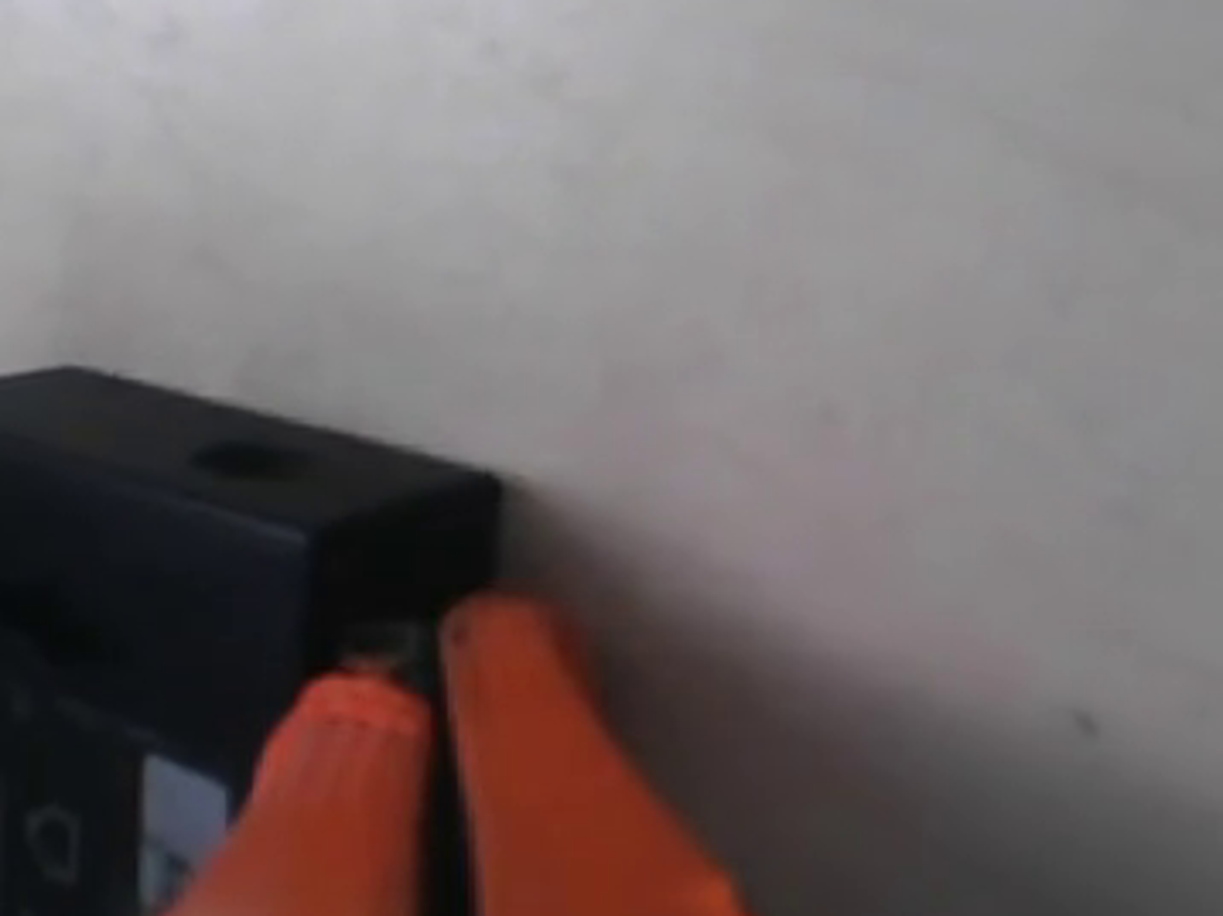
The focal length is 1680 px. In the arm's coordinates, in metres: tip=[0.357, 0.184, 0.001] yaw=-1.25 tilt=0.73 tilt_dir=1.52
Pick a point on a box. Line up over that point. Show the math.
Box: at (73, 572)
Spot straight below the gripper: (547, 720)
Error right in the image ~ -0.026 m
Error up in the image ~ 0.012 m
Image right, in the arm's axes = (cos(yaw), sin(yaw)) = (cos(-1.25), sin(-1.25)) = (0.315, -0.949)
Image up, in the arm's axes = (-sin(yaw), cos(yaw)) = (0.949, 0.315)
Move = error right * image right + error up * image up = -0.026 * (0.315, -0.949) + 0.012 * (0.949, 0.315) = (0.003, 0.028) m
Target = tip + move = (0.357, 0.184) + (0.003, 0.028) = (0.360, 0.212) m
Distance to move = sqrt(0.003**2 + 0.028**2) = 0.028 m
Lined up before the move (within 0.02 m)? 0.028 >= 0.02, so no
